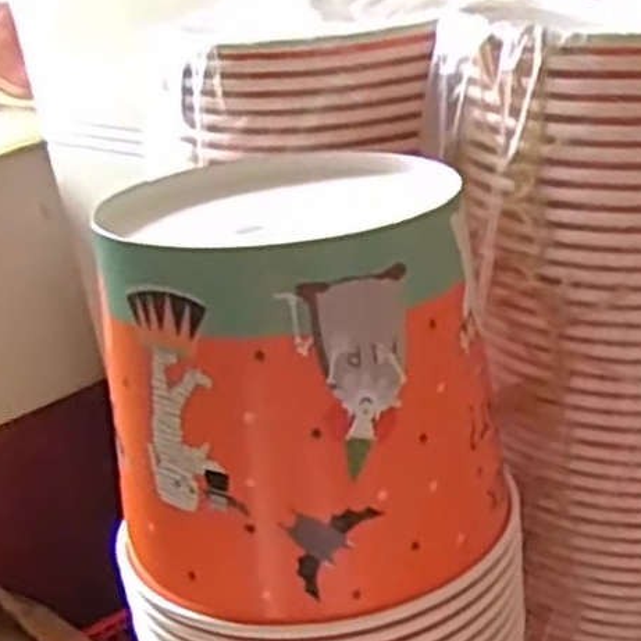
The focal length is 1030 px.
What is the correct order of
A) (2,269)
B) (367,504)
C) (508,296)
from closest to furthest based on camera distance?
(367,504) → (508,296) → (2,269)

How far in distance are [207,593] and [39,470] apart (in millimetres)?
812

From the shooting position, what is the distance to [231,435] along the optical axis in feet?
1.134

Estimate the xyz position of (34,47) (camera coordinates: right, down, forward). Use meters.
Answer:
(-0.280, -0.263, 1.108)

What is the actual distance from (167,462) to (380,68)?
8.07 inches

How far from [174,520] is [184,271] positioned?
91 mm

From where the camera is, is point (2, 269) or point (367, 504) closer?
point (367, 504)

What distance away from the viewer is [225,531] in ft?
1.162

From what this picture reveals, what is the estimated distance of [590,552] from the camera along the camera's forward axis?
0.449 metres

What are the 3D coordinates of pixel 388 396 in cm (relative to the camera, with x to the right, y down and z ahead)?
(2.3, 2.6, 34.6)

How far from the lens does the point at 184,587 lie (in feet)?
1.204

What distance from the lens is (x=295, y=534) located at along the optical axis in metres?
0.349

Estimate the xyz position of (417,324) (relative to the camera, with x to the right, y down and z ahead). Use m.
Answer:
(0.033, 0.002, 0.346)

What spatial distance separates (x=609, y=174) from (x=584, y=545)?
164mm

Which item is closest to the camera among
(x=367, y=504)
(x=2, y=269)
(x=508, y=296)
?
(x=367, y=504)

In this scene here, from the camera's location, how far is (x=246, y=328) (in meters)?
0.330

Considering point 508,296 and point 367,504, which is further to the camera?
point 508,296

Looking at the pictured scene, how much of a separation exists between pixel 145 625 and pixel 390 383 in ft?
0.489

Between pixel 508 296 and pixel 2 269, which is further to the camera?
pixel 2 269

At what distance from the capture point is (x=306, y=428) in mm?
339

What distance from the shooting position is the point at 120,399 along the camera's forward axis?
38.6 centimetres

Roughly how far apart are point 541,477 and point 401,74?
185 millimetres

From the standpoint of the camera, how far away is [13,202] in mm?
1194
